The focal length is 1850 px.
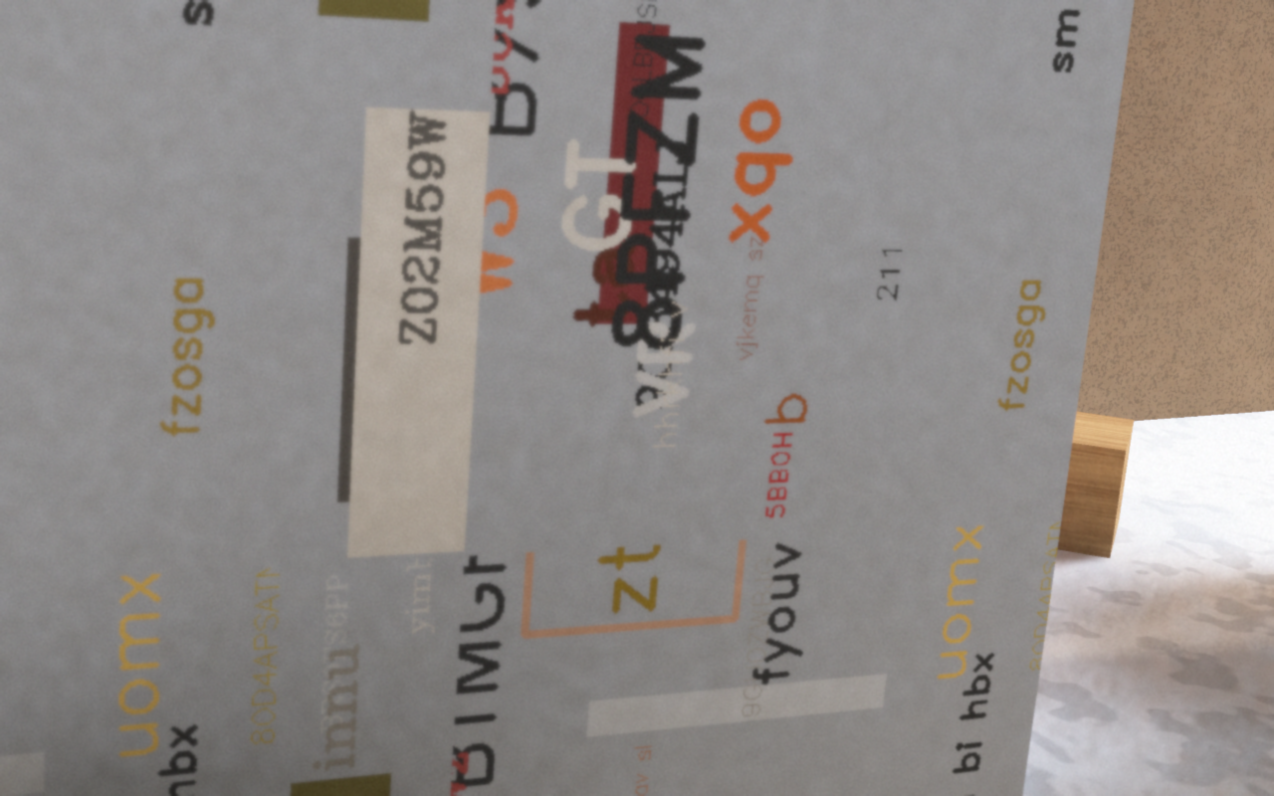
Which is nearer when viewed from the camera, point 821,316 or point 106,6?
point 106,6

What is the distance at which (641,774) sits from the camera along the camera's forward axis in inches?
7.48

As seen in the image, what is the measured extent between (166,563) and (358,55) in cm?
4.8

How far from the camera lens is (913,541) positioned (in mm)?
196

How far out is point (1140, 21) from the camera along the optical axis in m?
0.392

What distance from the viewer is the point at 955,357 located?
192 millimetres

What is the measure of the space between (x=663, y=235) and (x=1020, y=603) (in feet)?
0.202

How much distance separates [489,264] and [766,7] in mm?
36

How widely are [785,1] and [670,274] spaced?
0.091ft

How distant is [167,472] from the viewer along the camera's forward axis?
16.3cm

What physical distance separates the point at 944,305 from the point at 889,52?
2.7 centimetres

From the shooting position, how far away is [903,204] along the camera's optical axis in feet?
0.606

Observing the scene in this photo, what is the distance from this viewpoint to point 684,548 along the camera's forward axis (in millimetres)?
185

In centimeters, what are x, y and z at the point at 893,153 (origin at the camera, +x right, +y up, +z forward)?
(2.5, 2.4, 18.3)

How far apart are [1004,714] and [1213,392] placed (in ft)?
0.808

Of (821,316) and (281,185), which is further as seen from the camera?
(821,316)

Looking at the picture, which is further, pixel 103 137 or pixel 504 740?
pixel 504 740

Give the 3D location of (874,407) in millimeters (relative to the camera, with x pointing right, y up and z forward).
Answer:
(24, -1, 189)

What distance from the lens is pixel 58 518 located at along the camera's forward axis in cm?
16.0

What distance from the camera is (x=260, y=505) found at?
16.7 cm

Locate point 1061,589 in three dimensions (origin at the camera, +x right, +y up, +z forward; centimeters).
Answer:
(7.0, -3.1, 30.3)
